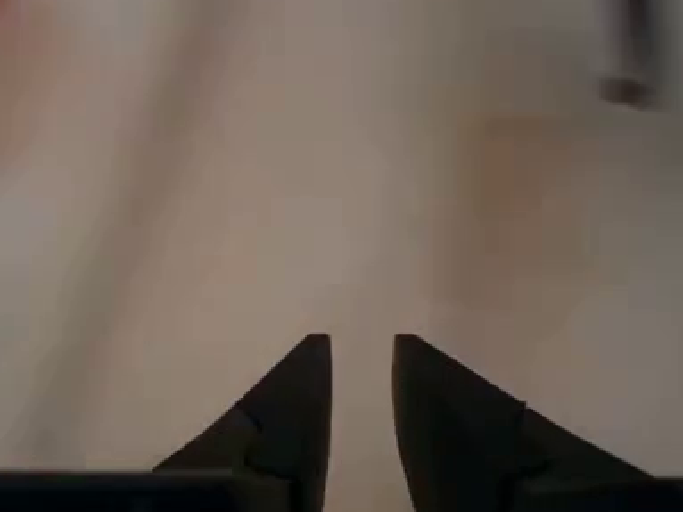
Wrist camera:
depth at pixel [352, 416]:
7.1 inches
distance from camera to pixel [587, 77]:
8.4 inches
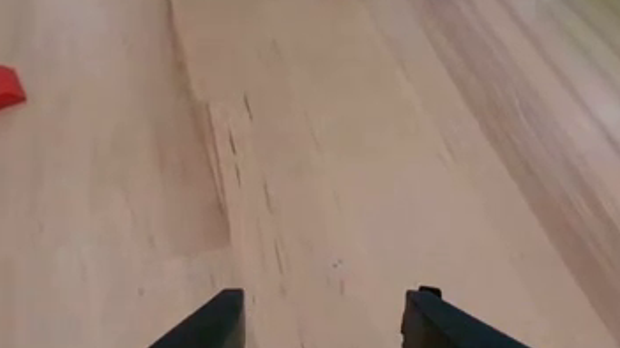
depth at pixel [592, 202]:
8.7 inches
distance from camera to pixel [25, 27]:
10.4 inches
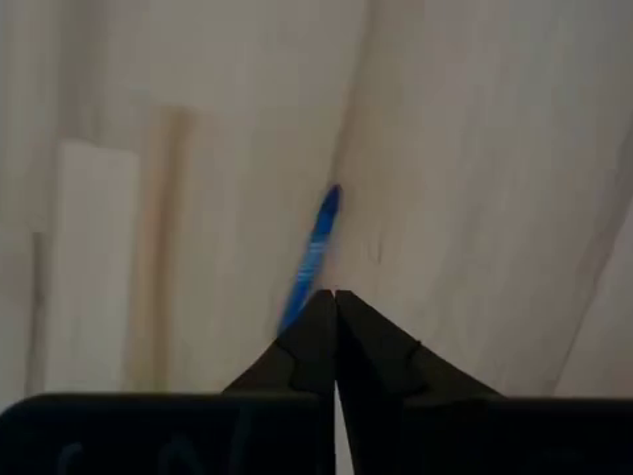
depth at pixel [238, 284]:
8.5 inches
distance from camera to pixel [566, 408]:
1.4 inches
